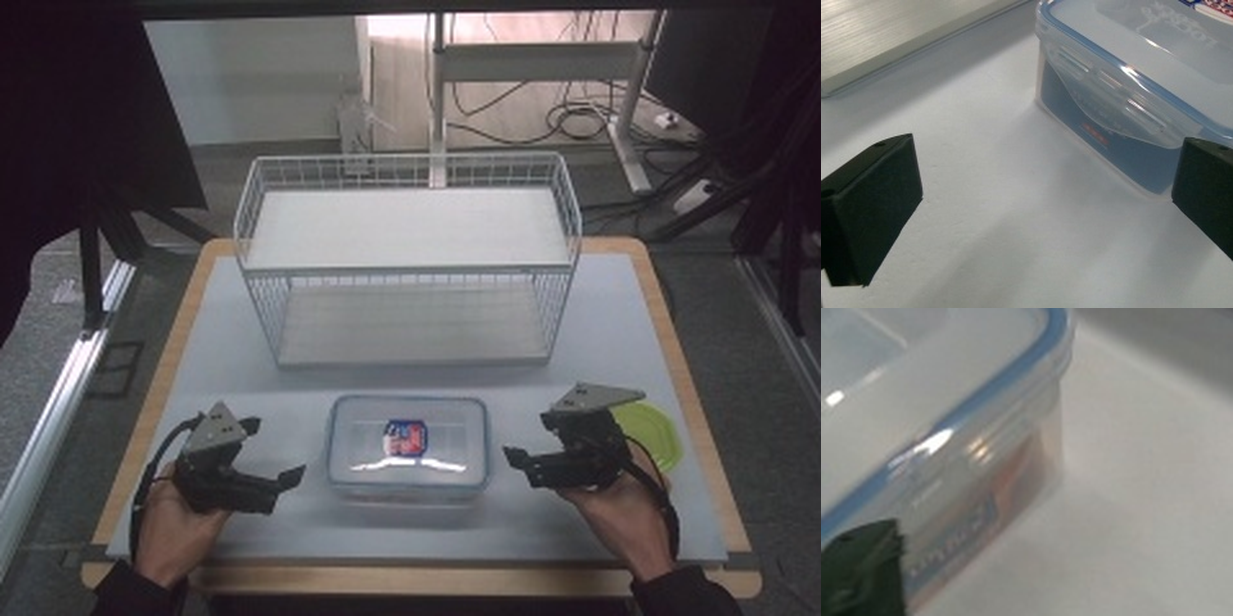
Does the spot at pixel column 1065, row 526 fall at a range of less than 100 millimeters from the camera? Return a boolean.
false
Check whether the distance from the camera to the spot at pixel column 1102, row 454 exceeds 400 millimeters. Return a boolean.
false
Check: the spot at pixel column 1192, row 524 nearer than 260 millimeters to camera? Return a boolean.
true
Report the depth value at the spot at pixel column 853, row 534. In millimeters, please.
93 millimeters from the camera.
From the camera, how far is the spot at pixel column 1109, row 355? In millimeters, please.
That's 227 millimeters.
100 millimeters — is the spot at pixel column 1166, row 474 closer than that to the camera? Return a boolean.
false
